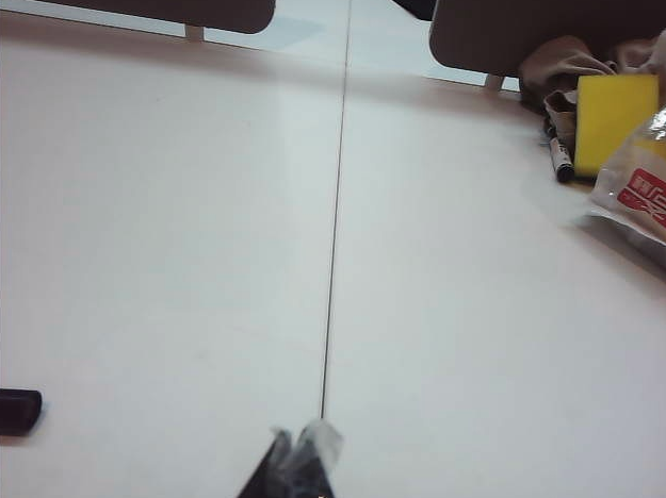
<question>Which has the larger depth value, the brown cloth near 559,67 or the yellow sponge near 613,120? Answer in a sentence.</question>
<answer>I think the brown cloth.</answer>
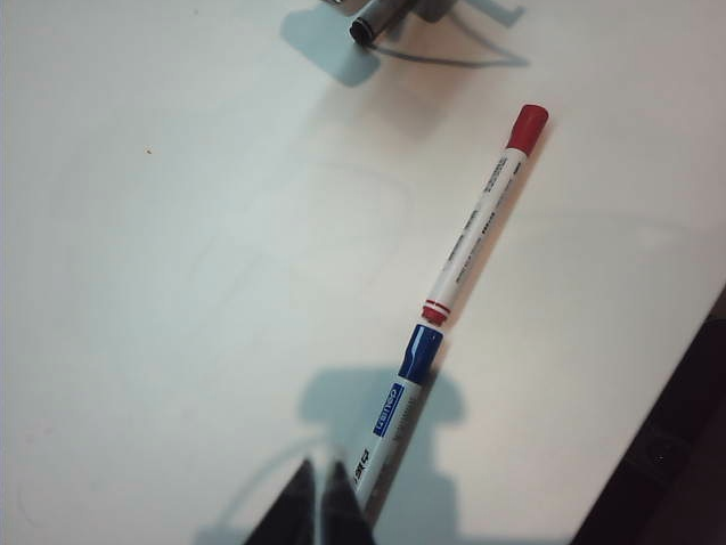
<question>Which has the larger depth value, the spot at 45,336 or the spot at 399,377? Answer in a sentence.</question>
<answer>I think the spot at 45,336.</answer>
